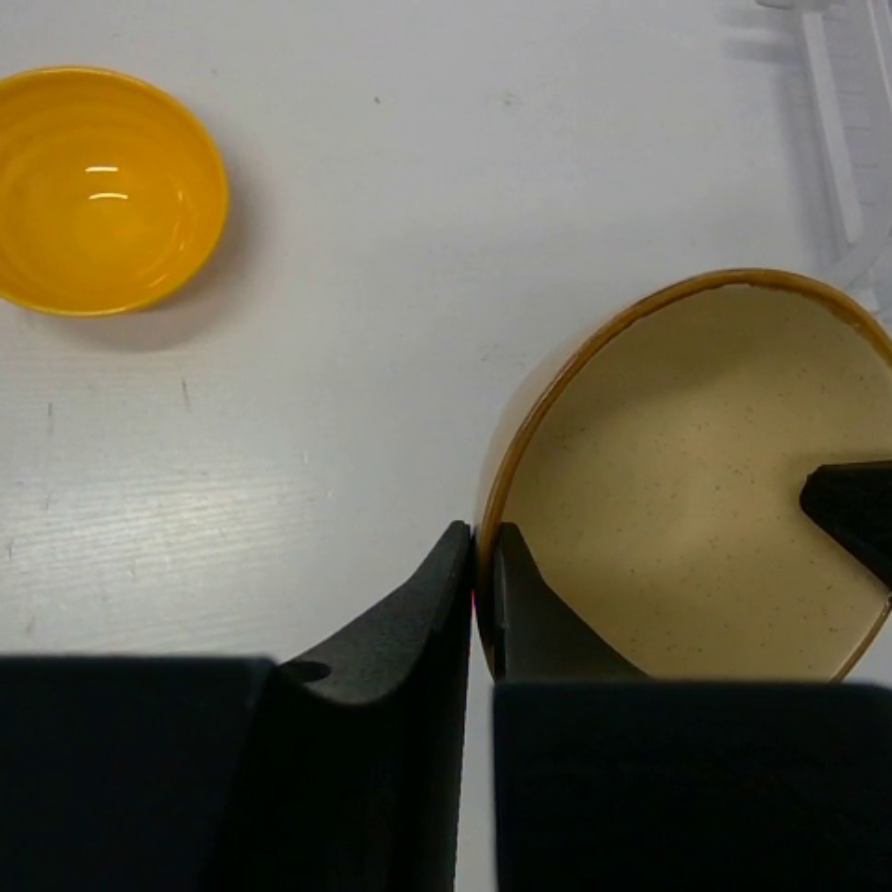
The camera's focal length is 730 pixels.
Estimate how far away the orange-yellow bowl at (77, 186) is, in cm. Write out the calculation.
True span ≈ 11.9 cm
Opposite edges: (78, 67), (78, 314)
Span in pixels = 314 - 67 = 247 px
Distance = focal length · true span / span in pixels = 730 · 11.9 / 247 = 35.2 cm
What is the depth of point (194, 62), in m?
0.407
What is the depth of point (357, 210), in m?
0.416
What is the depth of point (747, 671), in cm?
18.2
